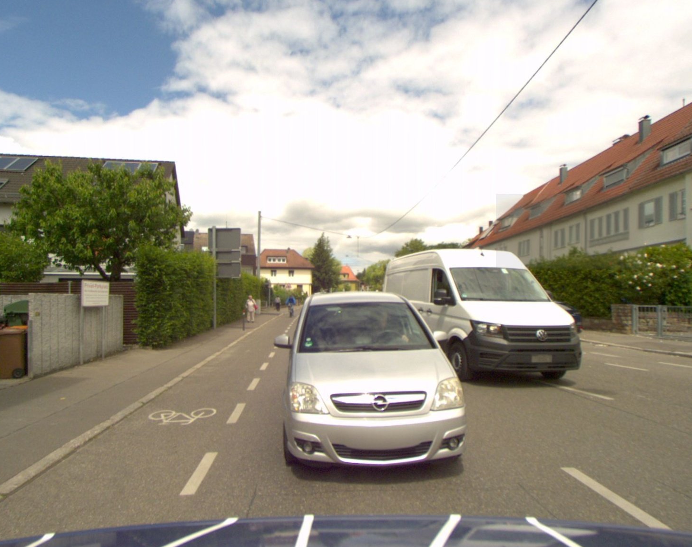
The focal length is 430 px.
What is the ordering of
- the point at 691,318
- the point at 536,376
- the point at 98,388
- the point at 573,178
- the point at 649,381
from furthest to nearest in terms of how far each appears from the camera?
1. the point at 573,178
2. the point at 691,318
3. the point at 649,381
4. the point at 536,376
5. the point at 98,388

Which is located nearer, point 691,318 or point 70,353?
point 70,353

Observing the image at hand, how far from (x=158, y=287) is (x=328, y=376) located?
31.1 feet

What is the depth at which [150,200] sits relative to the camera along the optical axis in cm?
1234

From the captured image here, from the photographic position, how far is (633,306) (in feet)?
56.9

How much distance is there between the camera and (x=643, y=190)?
27582 mm

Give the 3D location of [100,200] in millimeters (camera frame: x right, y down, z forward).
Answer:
(-7373, -2139, 12419)

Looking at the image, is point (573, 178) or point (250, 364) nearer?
point (250, 364)

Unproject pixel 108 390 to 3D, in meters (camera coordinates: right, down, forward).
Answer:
(-4.41, 2.15, 7.49)

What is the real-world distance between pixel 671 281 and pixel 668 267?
2.72 feet

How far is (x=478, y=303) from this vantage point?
8.57 metres

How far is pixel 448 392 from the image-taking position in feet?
12.5

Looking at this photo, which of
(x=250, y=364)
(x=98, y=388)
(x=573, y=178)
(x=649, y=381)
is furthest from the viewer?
(x=573, y=178)

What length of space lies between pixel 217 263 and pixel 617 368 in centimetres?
1465

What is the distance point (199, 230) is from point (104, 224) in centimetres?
4775

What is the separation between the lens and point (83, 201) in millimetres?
11318

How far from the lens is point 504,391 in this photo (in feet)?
25.0

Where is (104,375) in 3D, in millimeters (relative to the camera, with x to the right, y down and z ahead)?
(-5222, 2201, 8728)

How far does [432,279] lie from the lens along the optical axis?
9206 millimetres

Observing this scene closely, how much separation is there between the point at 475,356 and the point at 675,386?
12.7ft

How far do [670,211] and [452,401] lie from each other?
27.5m

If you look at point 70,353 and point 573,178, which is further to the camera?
point 573,178

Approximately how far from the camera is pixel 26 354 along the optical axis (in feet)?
24.5
